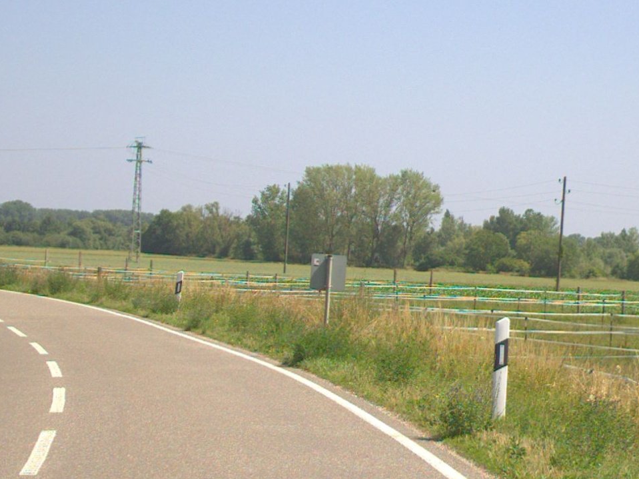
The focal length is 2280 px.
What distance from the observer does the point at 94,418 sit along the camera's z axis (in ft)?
67.5

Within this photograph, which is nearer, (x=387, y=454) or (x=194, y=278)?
(x=387, y=454)

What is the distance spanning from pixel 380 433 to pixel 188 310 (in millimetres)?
28318

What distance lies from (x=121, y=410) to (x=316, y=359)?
26.5 ft

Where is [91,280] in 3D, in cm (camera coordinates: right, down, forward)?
(-603, 109, 6092)

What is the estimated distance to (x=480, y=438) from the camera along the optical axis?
1790 centimetres

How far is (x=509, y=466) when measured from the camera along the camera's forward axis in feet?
52.0

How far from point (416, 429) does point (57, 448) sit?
323cm

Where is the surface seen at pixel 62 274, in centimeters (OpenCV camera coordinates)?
(-693, 94, 6219)

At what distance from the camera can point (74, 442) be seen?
715 inches

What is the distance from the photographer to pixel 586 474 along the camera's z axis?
1496 cm

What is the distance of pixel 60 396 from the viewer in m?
23.6

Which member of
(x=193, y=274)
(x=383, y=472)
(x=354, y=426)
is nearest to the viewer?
(x=383, y=472)

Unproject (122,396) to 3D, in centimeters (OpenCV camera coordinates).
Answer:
(-204, 160, 2366)

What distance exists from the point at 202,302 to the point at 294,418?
26.7 m

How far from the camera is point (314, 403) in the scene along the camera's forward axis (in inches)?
883

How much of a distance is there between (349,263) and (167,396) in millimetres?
8705

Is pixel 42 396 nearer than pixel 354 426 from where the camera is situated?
No

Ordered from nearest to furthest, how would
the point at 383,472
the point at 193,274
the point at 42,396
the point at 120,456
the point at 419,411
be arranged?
the point at 383,472
the point at 120,456
the point at 419,411
the point at 42,396
the point at 193,274

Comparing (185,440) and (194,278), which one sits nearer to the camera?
(185,440)

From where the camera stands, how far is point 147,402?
74.4ft

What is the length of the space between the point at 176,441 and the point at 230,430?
2.78 ft

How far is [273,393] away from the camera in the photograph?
2365 centimetres
